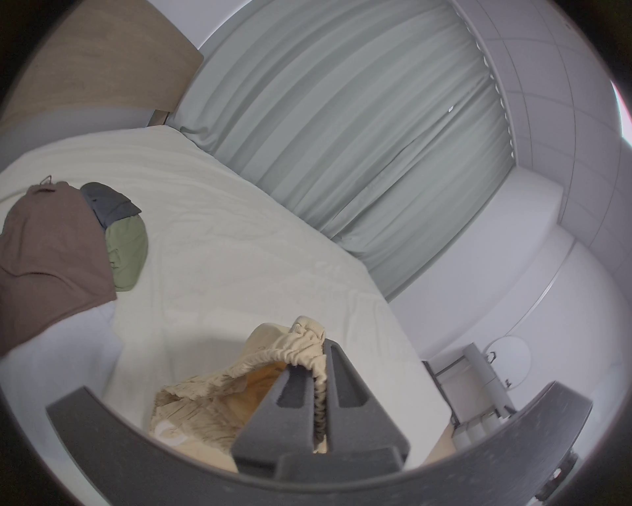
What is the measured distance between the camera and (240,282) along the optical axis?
0.40 m

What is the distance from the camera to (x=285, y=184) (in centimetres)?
113.3

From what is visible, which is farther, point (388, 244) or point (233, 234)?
point (388, 244)

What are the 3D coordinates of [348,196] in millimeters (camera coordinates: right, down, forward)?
(253, -442, 1284)

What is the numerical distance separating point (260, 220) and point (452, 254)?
2.09 meters

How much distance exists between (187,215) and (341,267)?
878 mm

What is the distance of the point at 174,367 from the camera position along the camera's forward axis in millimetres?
176

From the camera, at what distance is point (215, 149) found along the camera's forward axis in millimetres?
888

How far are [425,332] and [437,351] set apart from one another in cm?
53.5

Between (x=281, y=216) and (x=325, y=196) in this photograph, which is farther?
(x=325, y=196)

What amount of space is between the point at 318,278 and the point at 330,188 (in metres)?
0.78

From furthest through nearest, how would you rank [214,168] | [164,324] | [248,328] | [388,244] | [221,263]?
[388,244] → [214,168] → [221,263] → [248,328] → [164,324]

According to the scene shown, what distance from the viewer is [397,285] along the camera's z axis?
1.93 m

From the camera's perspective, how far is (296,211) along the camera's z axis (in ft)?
4.15

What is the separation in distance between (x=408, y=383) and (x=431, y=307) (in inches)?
54.52

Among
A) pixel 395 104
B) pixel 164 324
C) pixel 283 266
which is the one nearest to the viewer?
pixel 164 324

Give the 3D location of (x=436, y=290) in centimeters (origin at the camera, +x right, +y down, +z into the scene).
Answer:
(136.2, 41.4, 165.8)

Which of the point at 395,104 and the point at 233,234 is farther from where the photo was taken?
the point at 395,104

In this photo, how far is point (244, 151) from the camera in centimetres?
95.3

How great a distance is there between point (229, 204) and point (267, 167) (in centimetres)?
55.7

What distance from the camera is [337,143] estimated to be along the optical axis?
3.368 ft

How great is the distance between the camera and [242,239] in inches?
21.22

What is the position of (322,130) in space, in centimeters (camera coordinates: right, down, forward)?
(4.1, -79.5, 95.6)
